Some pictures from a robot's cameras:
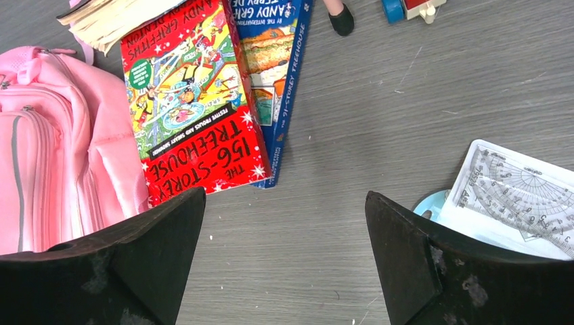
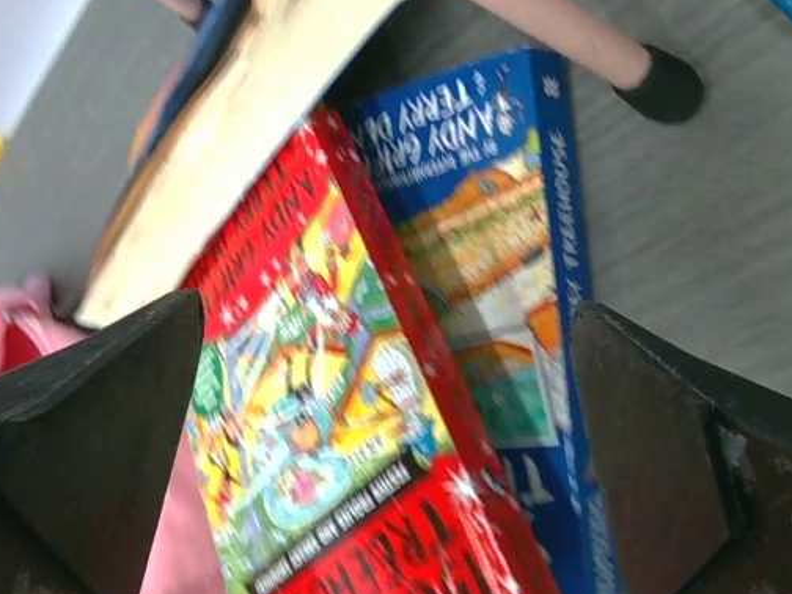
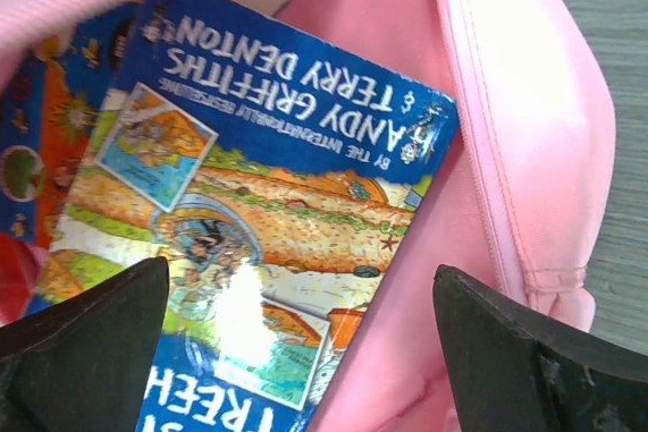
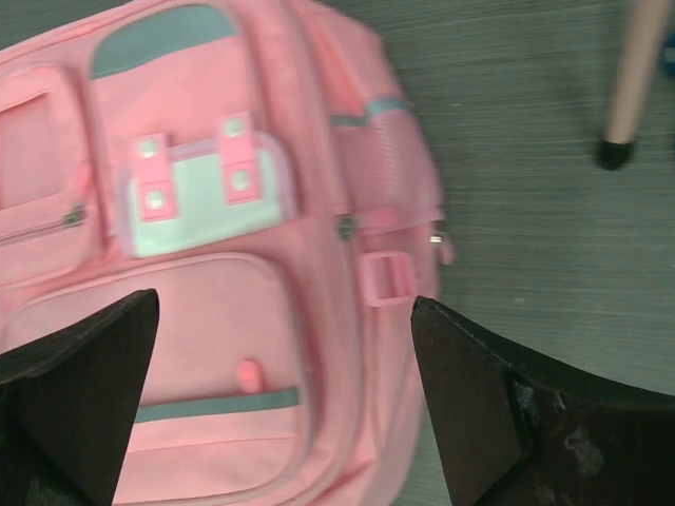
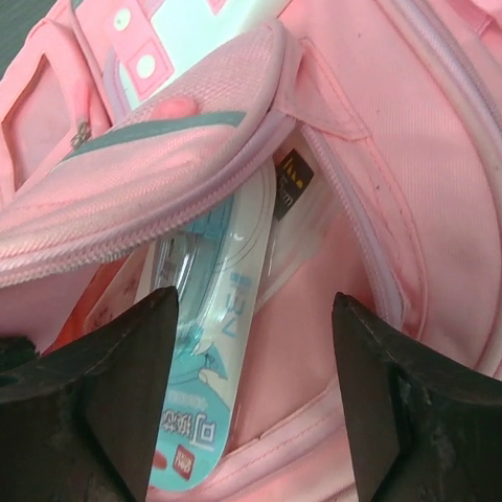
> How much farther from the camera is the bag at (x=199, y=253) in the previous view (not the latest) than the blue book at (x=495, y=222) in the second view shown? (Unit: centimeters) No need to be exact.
5 centimetres
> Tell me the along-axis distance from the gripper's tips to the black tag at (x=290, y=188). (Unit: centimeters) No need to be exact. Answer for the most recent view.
5 centimetres
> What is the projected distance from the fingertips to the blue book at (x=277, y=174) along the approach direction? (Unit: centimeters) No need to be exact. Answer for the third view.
5 centimetres
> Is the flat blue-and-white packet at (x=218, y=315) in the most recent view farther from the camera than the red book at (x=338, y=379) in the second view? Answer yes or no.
no
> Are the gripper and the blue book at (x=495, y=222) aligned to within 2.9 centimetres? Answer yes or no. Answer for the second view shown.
no
